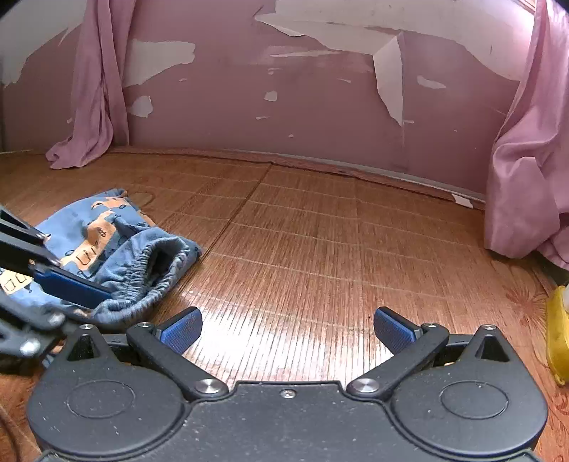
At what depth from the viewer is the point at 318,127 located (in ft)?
1.708

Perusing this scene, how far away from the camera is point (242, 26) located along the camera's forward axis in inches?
17.34

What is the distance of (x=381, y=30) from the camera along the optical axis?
39.4 centimetres

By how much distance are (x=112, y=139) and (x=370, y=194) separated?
0.623m

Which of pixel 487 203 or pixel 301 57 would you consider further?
pixel 301 57

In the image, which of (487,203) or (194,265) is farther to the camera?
(487,203)

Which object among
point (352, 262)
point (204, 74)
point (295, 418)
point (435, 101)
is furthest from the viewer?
point (204, 74)

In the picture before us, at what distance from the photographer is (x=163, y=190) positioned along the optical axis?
370 millimetres

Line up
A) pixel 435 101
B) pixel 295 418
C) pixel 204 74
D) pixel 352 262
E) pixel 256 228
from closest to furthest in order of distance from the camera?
pixel 295 418
pixel 352 262
pixel 256 228
pixel 435 101
pixel 204 74

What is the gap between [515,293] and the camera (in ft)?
0.779

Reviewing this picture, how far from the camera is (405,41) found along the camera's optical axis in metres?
0.393

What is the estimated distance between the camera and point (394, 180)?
1.558 ft

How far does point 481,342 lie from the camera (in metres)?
0.064

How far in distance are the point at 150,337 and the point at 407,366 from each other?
0.076 meters

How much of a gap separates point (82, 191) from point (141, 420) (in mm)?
456

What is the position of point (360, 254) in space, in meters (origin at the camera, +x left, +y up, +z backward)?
(-0.081, -0.025, -0.277)

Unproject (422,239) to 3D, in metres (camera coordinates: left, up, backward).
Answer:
(-0.179, -0.010, -0.317)

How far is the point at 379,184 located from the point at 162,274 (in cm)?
39.3

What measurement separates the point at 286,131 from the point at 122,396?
55.2 cm

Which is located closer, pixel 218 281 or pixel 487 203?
pixel 218 281

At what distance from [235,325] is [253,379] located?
0.155 feet

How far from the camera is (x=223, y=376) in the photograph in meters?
0.147

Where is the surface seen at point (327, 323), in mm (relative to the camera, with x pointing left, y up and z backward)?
(-33, -70, -195)
